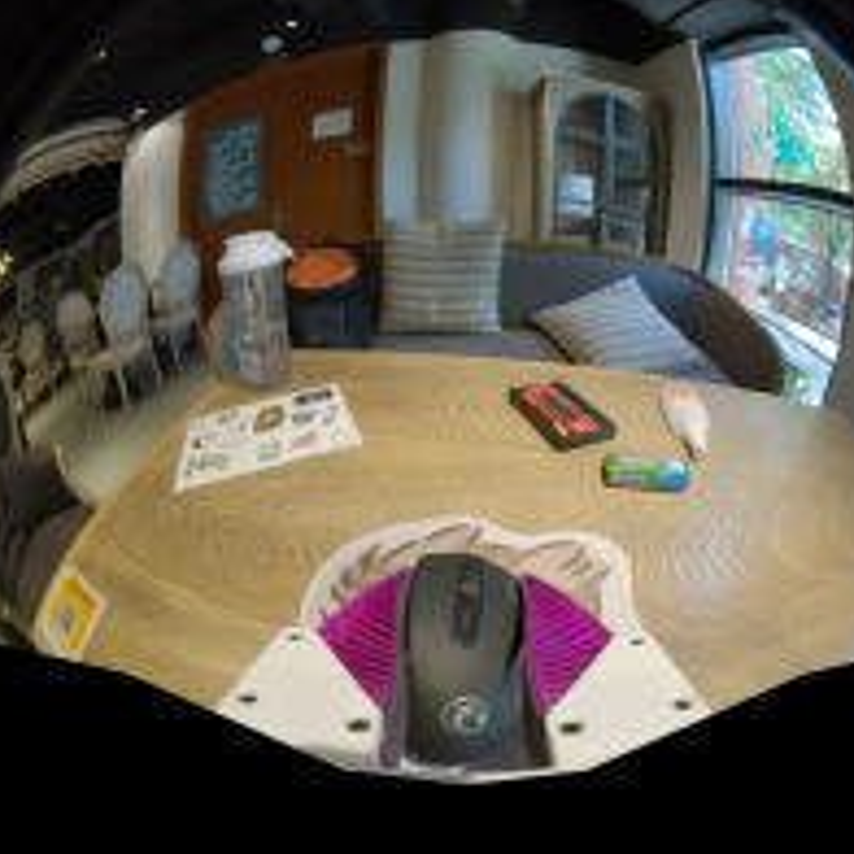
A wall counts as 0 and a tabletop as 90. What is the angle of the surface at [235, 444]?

90 degrees

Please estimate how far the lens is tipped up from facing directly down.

58 degrees

